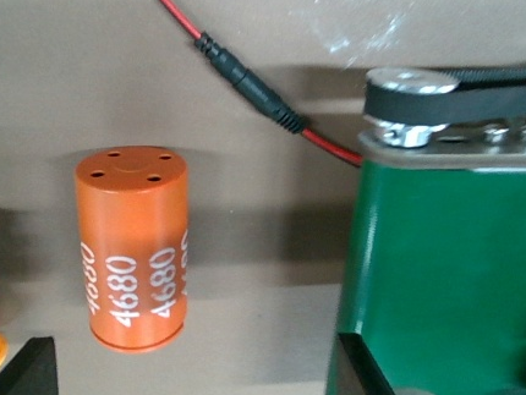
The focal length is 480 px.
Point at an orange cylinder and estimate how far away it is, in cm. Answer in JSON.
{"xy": [131, 188], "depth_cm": 17.7}
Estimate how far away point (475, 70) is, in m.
0.216
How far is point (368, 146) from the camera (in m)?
0.158
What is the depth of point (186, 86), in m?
0.205
